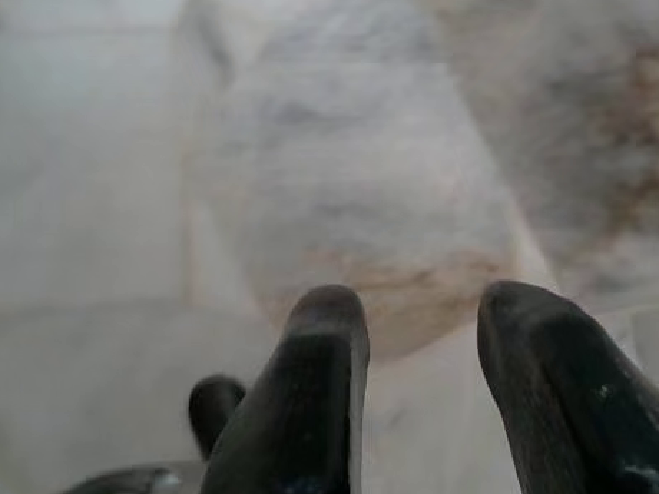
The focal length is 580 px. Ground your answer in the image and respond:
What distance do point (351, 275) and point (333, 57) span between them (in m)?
0.267

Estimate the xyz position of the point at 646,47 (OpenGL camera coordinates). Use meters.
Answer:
(0.441, 0.277, -0.781)

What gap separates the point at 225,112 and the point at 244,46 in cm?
8.6

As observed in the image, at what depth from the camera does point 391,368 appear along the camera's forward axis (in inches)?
26.14

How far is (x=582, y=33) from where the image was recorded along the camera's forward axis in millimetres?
773

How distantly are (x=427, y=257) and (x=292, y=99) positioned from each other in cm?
24.7

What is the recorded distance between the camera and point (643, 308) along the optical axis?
68.0cm

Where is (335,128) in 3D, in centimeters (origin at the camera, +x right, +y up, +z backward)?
(0.9, 14.2, -69.4)

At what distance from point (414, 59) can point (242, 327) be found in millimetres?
388

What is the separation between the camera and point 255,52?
706 mm

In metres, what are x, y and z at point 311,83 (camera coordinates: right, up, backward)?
(-0.021, 0.196, -0.701)

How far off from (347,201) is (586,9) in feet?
1.464

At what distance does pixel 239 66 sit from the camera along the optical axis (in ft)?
2.303

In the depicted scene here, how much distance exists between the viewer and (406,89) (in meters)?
0.707

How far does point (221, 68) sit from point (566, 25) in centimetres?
46.5

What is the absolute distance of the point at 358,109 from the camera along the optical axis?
2.294 feet

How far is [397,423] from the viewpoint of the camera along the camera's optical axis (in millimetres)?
658

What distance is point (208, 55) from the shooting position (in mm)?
705
